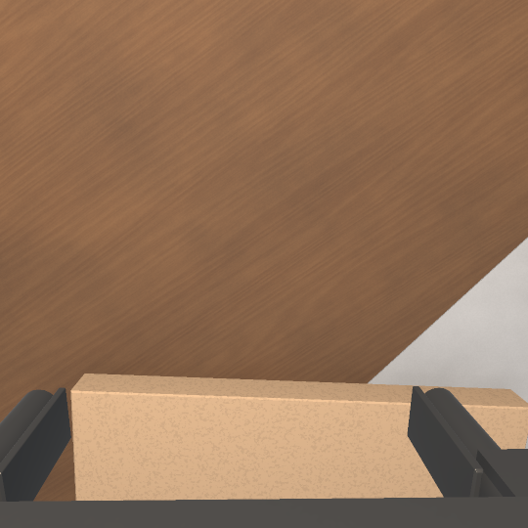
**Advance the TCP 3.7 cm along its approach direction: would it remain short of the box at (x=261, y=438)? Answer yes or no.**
yes

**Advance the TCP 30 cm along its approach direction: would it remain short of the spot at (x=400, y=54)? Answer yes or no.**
no

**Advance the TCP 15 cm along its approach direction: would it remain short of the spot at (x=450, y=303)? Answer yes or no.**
no

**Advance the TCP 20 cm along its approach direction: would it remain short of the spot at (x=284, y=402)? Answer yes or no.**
no

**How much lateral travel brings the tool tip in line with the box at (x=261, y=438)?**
Roughly 10 mm to the right for the box at (x=261, y=438).

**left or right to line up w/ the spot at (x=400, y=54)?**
The spot at (x=400, y=54)? right.

